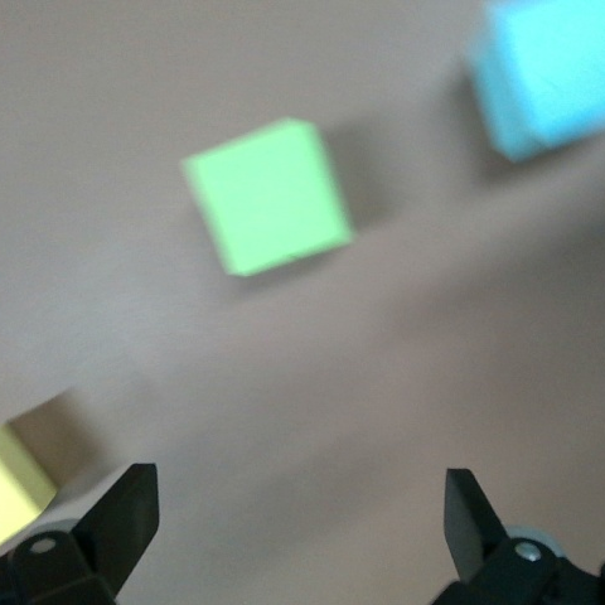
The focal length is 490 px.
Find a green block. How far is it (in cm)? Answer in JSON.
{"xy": [269, 195], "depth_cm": 23.4}
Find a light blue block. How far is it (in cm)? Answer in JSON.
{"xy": [565, 68], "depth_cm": 20.6}
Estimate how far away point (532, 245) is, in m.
0.28
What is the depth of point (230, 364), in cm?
31.9
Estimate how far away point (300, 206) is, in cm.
23.4
